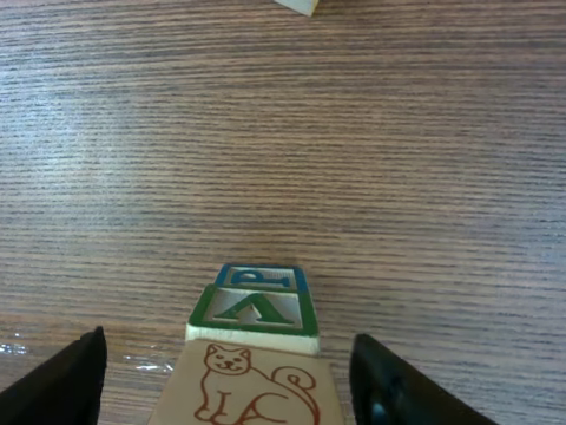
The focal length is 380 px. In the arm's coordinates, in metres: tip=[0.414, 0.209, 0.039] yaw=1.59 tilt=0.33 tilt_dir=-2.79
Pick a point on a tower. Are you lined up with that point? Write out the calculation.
Tower: pixel (254, 318)
Going straight down, the gripper lands at: (226, 352)
Error right in the image ≈ 0.006 m
Error up in the image ≈ 0.009 m
Image right, in the arm's axes = (cos(yaw), sin(yaw)) = (cos(1.59), sin(1.59)) = (-0.019, 1.000)
Image up, in the arm's axes = (-sin(yaw), cos(yaw)) = (-1.000, -0.019)
Move = error right × image right + error up × image up = 0.006 × (-0.019, 1.000) + 0.009 × (-1.000, -0.019) = (-0.009, 0.006) m
New position = tip + move = (0.414, 0.209) + (-0.009, 0.006) = (0.405, 0.215) m
Length of the move = √((-0.009)² + 0.006²) = 0.011 m
Lined up (within 0.02 m)? 0.011 < 0.02, so yes
